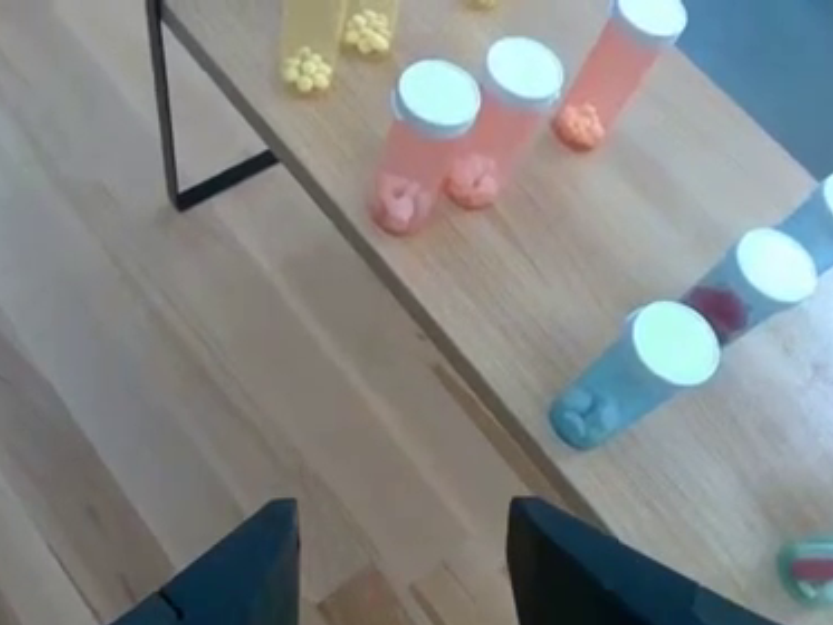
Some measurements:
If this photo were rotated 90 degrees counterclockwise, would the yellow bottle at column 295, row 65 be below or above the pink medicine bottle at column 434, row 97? below
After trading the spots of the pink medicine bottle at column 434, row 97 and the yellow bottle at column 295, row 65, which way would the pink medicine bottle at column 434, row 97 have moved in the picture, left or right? left
